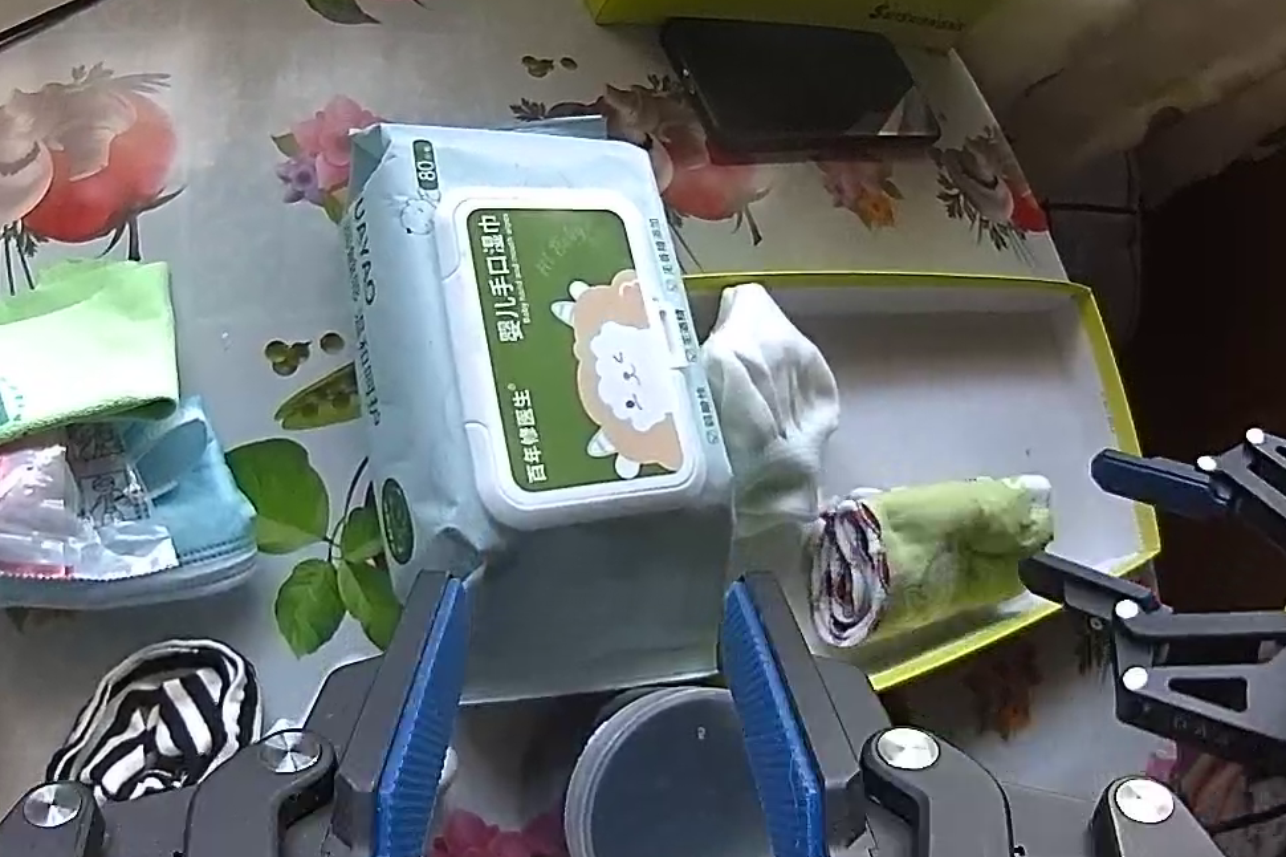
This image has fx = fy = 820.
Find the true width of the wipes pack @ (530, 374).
Something like 0.097 m.
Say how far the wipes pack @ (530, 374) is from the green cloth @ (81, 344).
About 0.128 m.
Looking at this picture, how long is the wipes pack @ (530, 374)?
Approximately 0.169 m.
